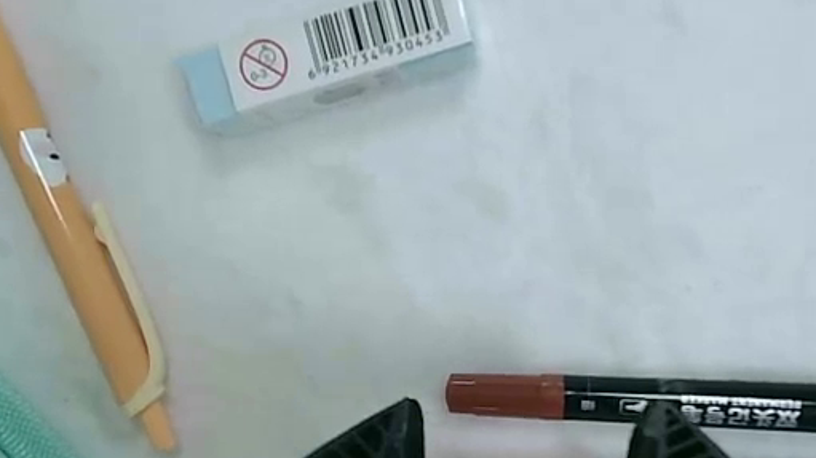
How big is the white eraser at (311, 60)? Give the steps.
Actual size ≈ 5.8 cm
Opposite edges: (190, 95), (467, 16)
Apparent size = sqrt((467 - 190)^2 + (95 - 16)^2) = 288 px
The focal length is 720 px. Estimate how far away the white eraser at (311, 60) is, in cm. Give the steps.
Depth = focal length * actual size / apparent size = 720 * 5.8 / 288 = 14.5 cm
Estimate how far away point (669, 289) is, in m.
0.16
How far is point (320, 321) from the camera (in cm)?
16.5
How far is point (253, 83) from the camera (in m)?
0.14
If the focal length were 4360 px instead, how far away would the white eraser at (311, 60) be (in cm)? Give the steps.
Depth = focal length * actual size / apparent size = 4360 * 5.8 / 288 = 87.8 cm
